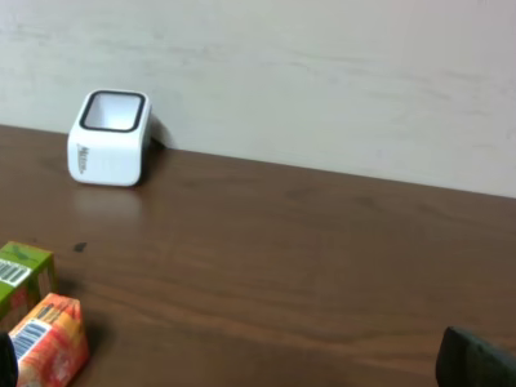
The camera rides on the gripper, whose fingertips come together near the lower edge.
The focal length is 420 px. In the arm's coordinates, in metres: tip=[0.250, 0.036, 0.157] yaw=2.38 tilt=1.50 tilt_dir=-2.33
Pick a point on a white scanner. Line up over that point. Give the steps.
White scanner: at (109, 139)
Going straight down, the gripper lands: below the image
Offset right in the image ≈ -0.130 m
Offset up in the image ≈ 0.398 m
Image right, in the arm's axes = (cos(yaw), sin(yaw)) = (cos(2.38), sin(2.38)) = (-0.724, 0.690)
Image up, in the arm's axes = (-sin(yaw), cos(yaw)) = (-0.690, -0.724)
Move = offset right × image right + offset up × image up = -0.130 × (-0.724, 0.690) + 0.398 × (-0.690, -0.724) = (-0.180, -0.378) m
Goal = tip + move = (0.250, 0.036) + (-0.180, -0.378) = (0.070, -0.342) m
Distance to move = √((-0.180)² + (-0.378)²) = 0.419 m
Lined up before the move (within 0.02 m)? 0.419 ≥ 0.02, so no
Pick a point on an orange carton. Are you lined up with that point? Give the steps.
Orange carton: at (48, 337)
Going straight down, the gripper lands: below the image
Offset right in the image ≈ -0.095 m
Offset up in the image ≈ 0.108 m
Image right, in the arm's axes = (cos(yaw), sin(yaw)) = (cos(2.38), sin(2.38)) = (-0.724, 0.690)
Image up, in the arm's axes = (-sin(yaw), cos(yaw)) = (-0.690, -0.724)
Move = offset right × image right + offset up × image up = -0.095 × (-0.724, 0.690) + 0.108 × (-0.690, -0.724) = (-0.006, -0.144) m
Goal = tip + move = (0.250, 0.036) + (-0.006, -0.144) = (0.244, -0.108) m
Distance to move = √((-0.006)² + (-0.144)²) = 0.144 m
Lined up (within 0.02 m)? 0.144 ≥ 0.02, so no
